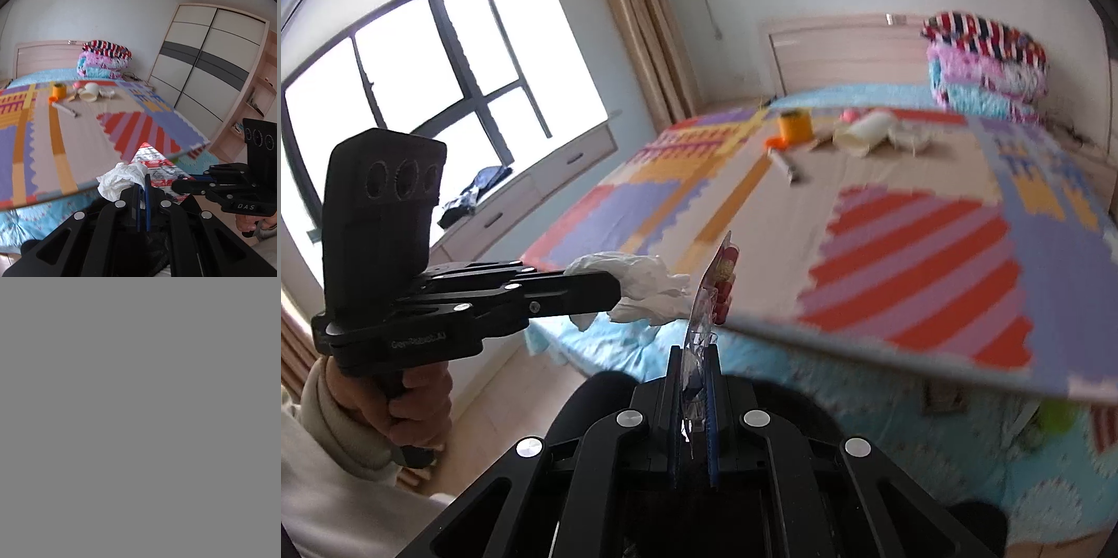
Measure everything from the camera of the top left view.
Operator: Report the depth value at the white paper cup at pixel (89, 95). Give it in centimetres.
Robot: About 36.9 centimetres
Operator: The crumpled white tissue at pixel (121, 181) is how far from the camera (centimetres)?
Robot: About 12.3 centimetres
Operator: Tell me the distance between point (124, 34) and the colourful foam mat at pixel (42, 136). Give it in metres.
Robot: About 2.157 metres
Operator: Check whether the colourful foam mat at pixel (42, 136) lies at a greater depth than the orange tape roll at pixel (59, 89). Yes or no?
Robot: No
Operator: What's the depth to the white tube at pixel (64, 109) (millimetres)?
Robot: About 305 millimetres
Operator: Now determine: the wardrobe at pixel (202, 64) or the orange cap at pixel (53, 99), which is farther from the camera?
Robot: The wardrobe
